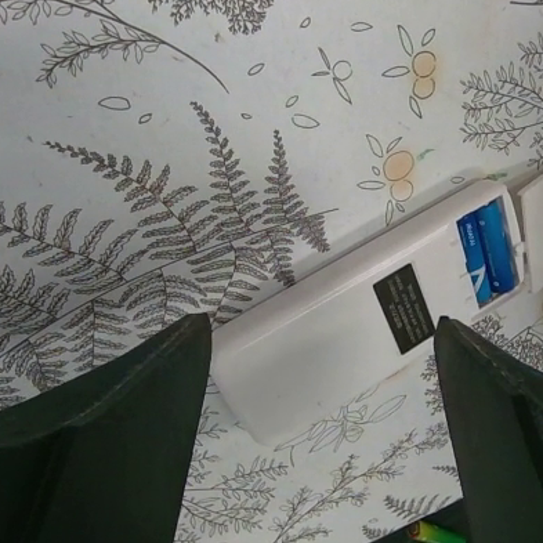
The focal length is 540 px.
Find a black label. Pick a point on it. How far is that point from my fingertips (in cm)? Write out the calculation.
Where the fingertips would meet: at (322, 329), depth ≈ 14.9 cm
Black label: at (398, 292), depth ≈ 20.1 cm
Ahead = object depth - fingertip depth = 20.1 - 14.9 = 5.2 cm
Right of the fingertips ≈ 2.8 cm
Down from the fingertips ≈ -0.7 cm
Straight-line distance = √(ahead² + right² + down²) = √(5.2² + 2.8² + (-0.7)²) = 5.9 cm
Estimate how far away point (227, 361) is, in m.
0.18
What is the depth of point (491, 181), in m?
0.21
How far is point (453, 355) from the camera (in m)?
0.13
